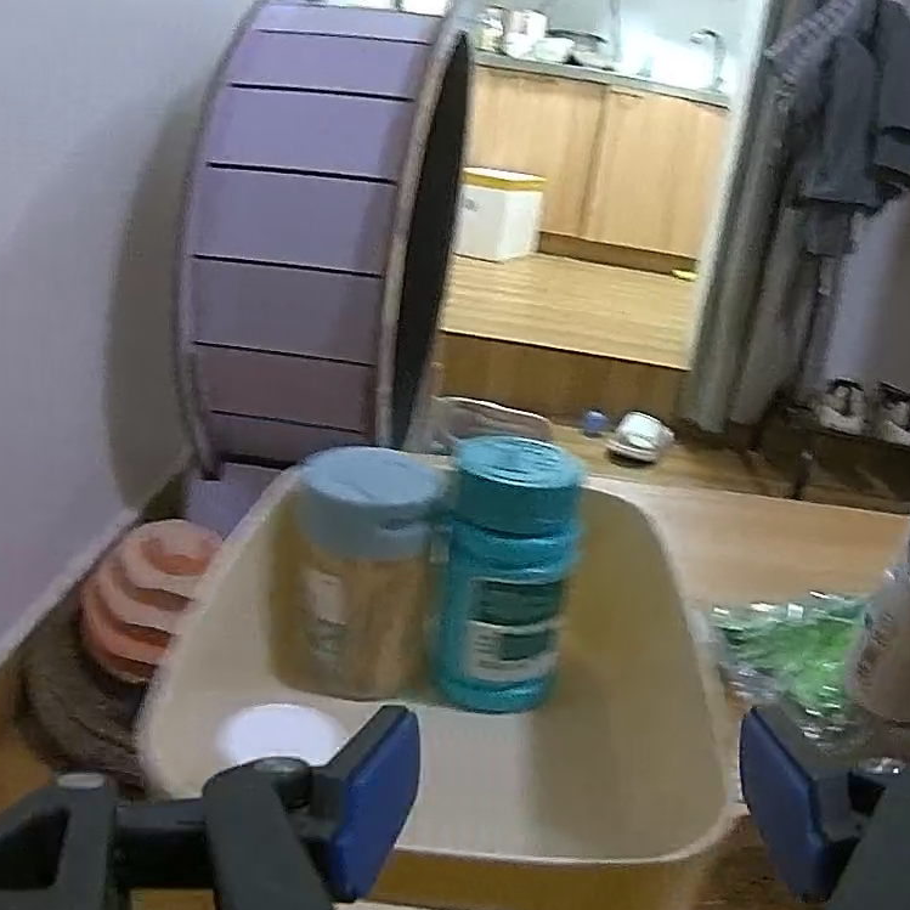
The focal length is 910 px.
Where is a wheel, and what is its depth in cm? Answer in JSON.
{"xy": [326, 233], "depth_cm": 101.8}
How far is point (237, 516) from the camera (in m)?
1.245
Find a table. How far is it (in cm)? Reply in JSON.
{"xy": [800, 537], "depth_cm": 52.0}
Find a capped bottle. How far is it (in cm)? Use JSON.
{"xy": [508, 586], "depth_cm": 30.2}
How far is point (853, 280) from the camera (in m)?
2.093
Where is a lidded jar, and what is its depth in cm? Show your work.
Location: (356, 586)
Edges: (352, 698), (372, 447)
Apparent size = √((372 − 352)² + (698 − 447)²) = 252 px
Real size ≈ 9.0 cm
Distance from the camera = focal length × real size / apparent size = 910 × 9.0 / 252 = 32.5 cm
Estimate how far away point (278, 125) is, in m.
0.997
